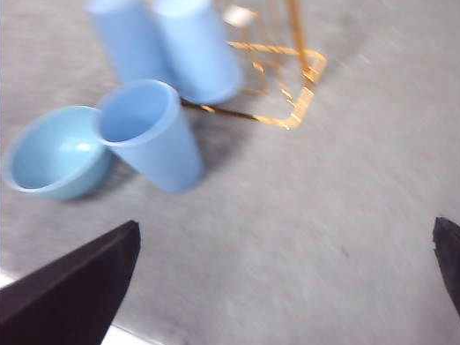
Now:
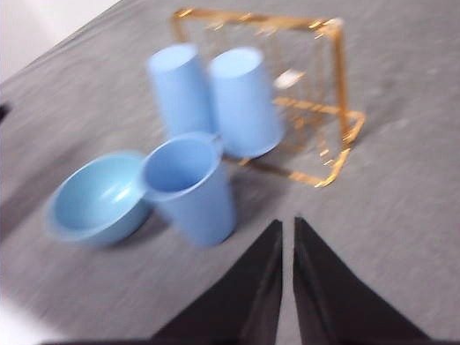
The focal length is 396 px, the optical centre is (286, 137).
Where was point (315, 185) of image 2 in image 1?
[280, 127]
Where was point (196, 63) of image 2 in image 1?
[140, 7]
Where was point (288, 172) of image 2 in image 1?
[252, 115]
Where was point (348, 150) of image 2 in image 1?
[310, 90]
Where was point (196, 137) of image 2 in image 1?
[151, 82]
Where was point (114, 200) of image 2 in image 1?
[73, 154]
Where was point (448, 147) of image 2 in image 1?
[410, 80]
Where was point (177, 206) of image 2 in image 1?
[136, 155]
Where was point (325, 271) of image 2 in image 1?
on the gripper
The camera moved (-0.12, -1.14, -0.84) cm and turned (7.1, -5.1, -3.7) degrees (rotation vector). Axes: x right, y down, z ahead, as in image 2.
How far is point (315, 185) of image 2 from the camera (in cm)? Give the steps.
Match in image 1: (280, 127)
Lens distortion: small
Without the rotation = (280, 127) rotated by (-7.1, 5.1, 3.7) degrees = (314, 177)
Parallax in y = 177 - 185 = -8 px, too small to triangulate
Estimated depth ≈ 47.8 cm
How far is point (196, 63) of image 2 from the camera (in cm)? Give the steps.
Match in image 1: (140, 7)
Lens distortion: small
Without the rotation = (140, 7) rotated by (-7.1, 5.1, 3.7) degrees = (189, 55)
Parallax in y = 55 - 63 = -8 px, too small to triangulate
Estimated depth ≈ 46.6 cm
